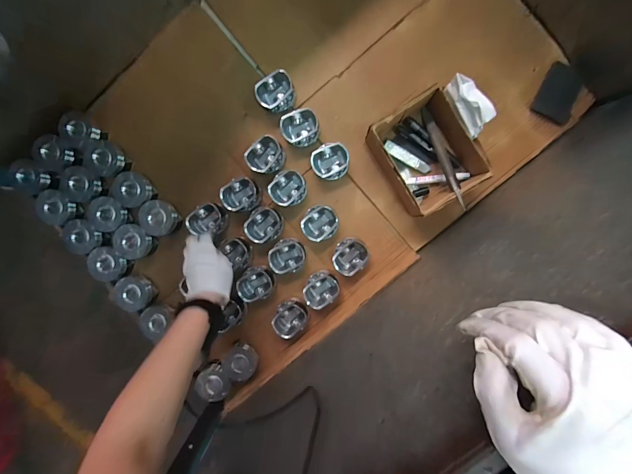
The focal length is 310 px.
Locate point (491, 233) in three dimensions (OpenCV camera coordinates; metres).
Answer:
(0.279, -0.006, 0.488)

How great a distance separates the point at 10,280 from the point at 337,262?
1.00 m

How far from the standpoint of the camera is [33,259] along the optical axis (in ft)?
3.01

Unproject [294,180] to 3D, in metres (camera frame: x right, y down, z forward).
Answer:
(-0.046, -0.122, 0.664)

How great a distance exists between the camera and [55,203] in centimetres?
66.0

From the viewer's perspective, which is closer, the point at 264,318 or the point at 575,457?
the point at 575,457

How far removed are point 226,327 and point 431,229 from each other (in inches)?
19.16

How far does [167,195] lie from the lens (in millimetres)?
766

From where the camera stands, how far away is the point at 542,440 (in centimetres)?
18.6

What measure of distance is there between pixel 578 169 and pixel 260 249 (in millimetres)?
581

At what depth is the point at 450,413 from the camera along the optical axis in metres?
0.27

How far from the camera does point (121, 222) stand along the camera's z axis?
2.175 ft

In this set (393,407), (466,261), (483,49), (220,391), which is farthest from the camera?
(220,391)

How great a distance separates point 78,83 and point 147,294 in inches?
18.53

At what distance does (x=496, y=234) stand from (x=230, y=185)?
1.637 feet

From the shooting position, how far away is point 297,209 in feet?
2.22

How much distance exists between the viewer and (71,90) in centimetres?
64.6

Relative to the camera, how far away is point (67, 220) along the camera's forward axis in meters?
0.67

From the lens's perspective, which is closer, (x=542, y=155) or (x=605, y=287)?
(x=605, y=287)

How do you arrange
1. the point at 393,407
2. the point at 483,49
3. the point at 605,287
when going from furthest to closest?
the point at 483,49, the point at 393,407, the point at 605,287

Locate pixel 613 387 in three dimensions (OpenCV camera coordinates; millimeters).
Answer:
(178, 90, 183)

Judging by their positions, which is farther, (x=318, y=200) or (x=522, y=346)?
(x=318, y=200)

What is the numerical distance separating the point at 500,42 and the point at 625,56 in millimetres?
200
